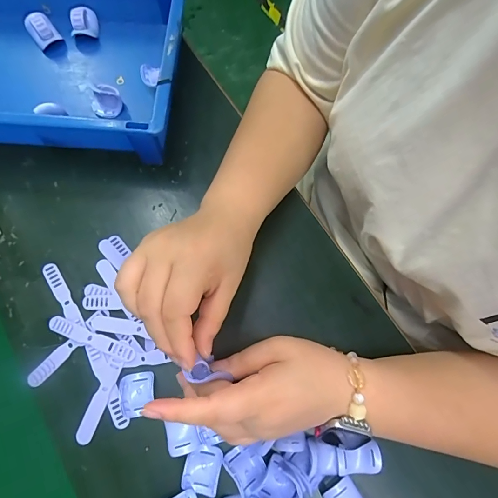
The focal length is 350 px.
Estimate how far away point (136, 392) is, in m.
0.318
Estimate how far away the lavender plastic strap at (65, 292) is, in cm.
35.2
